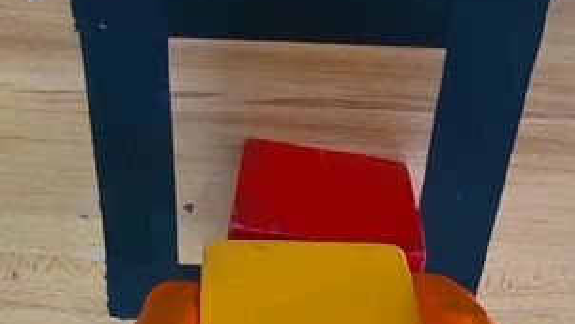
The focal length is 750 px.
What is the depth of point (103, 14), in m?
0.164
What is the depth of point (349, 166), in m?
0.176
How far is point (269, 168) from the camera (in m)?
0.170
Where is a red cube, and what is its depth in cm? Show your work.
Position in the image: (297, 193)
Edge pixels: (238, 186), (418, 218)
Size in pixels = √((418 − 238)² + (218 − 186)²) = 183 px
True size ≈ 4.0 cm
Depth = focal length × true size / size in pixels = 750 × 4.0 / 183 = 16.4 cm
